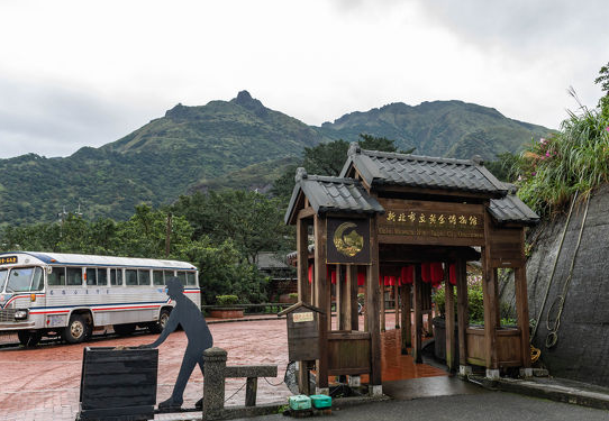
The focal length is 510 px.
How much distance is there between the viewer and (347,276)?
1038 cm

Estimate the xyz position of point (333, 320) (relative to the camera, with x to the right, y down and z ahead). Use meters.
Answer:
(1.56, 5.94, 27.63)

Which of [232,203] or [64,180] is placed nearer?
[232,203]

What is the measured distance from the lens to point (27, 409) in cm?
837

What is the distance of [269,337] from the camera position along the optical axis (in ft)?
62.0

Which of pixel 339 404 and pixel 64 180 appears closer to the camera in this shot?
pixel 339 404

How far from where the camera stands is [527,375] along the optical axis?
30.3 ft

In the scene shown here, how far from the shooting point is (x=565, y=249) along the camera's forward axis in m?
11.0

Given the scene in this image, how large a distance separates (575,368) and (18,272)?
16.2 meters

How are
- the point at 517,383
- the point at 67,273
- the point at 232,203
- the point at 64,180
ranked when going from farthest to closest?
the point at 64,180 → the point at 232,203 → the point at 67,273 → the point at 517,383

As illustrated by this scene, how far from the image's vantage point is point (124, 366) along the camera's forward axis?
22.2 ft

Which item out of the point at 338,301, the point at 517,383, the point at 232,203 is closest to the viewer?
the point at 517,383

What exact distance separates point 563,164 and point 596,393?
632 cm

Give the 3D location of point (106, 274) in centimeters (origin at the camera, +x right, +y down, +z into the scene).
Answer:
(-731, 236, 1928)

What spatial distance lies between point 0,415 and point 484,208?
8604mm

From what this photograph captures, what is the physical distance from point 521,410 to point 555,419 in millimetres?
621

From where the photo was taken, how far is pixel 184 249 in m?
30.5

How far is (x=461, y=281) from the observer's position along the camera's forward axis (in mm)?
10142

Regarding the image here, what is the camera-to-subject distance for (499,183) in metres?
9.36

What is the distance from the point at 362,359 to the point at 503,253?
342 cm

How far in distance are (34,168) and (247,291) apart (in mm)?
62687

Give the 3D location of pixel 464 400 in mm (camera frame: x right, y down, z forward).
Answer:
(2549, 3018, 8078)

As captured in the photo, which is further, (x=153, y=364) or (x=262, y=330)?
(x=262, y=330)
